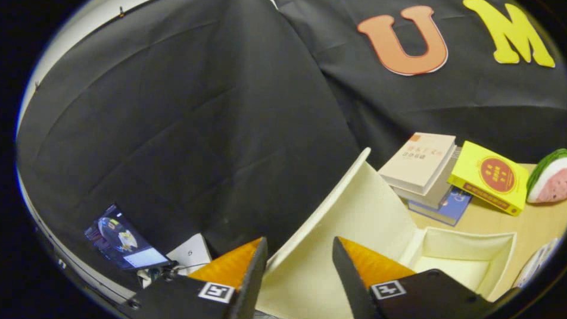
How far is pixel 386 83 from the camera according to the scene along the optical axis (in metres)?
0.625

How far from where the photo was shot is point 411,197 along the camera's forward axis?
444 millimetres

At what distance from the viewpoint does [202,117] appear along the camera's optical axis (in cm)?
67.5

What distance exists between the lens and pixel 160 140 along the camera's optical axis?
2.068 ft

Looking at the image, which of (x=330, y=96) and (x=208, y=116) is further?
(x=330, y=96)

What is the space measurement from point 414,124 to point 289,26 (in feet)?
2.597

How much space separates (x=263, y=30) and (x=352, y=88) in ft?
1.690

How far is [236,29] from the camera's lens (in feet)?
2.070

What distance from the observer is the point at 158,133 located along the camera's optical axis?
0.622m

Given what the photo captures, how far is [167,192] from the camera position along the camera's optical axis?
68.0 cm

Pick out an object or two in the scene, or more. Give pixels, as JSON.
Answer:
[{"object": "small glowing screen", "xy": [122, 237]}, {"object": "wooden desk", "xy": [536, 222]}, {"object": "yellow book", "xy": [488, 177]}, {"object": "cream storage box", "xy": [470, 252]}, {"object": "watermelon slice toy", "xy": [554, 176]}]

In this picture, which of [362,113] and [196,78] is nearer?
[196,78]

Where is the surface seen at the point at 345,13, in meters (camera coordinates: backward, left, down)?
(-0.533, -0.236, -0.698)

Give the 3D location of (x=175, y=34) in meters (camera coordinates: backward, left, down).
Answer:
(-0.535, 0.485, -0.595)

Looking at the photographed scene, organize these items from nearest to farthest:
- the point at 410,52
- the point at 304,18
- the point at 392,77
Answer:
the point at 410,52
the point at 392,77
the point at 304,18

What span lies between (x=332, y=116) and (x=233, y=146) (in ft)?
1.507

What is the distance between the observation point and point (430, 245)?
0.843ft

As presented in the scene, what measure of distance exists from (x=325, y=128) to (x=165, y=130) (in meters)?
0.674
